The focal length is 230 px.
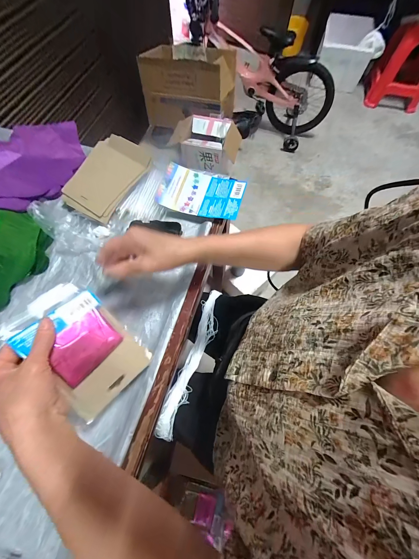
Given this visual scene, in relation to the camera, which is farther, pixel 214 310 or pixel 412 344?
pixel 214 310

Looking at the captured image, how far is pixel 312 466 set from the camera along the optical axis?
0.184 m

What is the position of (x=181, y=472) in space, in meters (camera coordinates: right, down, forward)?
(-0.099, 0.675, 0.793)

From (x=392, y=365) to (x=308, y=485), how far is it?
11.6 centimetres

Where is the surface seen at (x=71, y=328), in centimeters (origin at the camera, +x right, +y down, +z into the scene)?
(-19.5, 6.9, 32.1)

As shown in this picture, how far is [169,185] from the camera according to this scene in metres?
0.498

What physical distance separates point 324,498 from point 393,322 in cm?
14.0

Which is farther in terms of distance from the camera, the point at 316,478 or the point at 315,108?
the point at 315,108

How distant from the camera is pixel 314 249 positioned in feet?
1.179

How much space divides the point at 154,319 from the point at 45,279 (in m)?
0.240

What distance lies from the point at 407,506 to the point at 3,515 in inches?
19.02

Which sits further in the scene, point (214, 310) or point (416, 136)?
point (416, 136)

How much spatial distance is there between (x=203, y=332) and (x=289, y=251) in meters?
0.311

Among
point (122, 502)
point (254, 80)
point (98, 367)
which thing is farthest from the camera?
point (254, 80)

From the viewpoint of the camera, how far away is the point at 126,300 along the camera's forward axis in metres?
0.429

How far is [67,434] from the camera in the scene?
0.244m

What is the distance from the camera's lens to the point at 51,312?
0.315m

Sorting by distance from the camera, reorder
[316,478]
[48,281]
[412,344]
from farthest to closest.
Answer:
[48,281], [316,478], [412,344]

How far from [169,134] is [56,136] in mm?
1059

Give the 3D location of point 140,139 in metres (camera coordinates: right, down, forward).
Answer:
(-0.489, -0.997, 1.608)

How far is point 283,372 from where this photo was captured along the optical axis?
0.256m

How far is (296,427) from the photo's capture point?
209 millimetres

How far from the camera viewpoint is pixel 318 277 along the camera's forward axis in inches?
13.36
